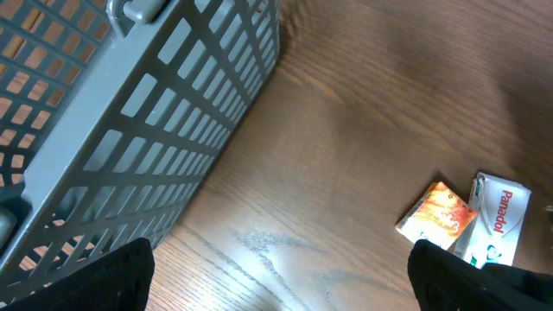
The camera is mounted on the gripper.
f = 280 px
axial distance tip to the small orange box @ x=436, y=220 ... 7.0 in
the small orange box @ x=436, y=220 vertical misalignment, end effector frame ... 5.2 in down
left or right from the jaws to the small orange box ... right
